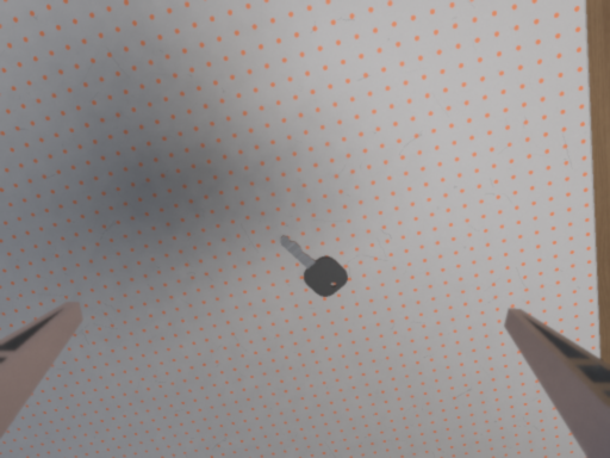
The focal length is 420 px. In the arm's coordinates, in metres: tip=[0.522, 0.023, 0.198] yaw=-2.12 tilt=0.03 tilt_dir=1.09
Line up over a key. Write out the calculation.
Key: at (318, 270)
Spot straight below the gripper: (308, 153)
Offset right in the image ≈ 0.010 m
Offset up in the image ≈ -0.077 m
Image right, in the arm's axes = (cos(yaw), sin(yaw)) = (cos(-2.12), sin(-2.12)) = (-0.522, -0.853)
Image up, in the arm's axes = (-sin(yaw), cos(yaw)) = (0.853, -0.522)
Move = offset right × image right + offset up × image up = 0.010 × (-0.522, -0.853) + (-0.077) × (0.853, -0.522) = (-0.071, 0.032) m
New position = tip + move = (0.522, 0.023) + (-0.071, 0.032) = (0.451, 0.055) m
Distance to move = √((-0.071)² + 0.032²) = 0.078 m
Lined up before the move (within 0.02 m)? 0.078 ≥ 0.02, so no
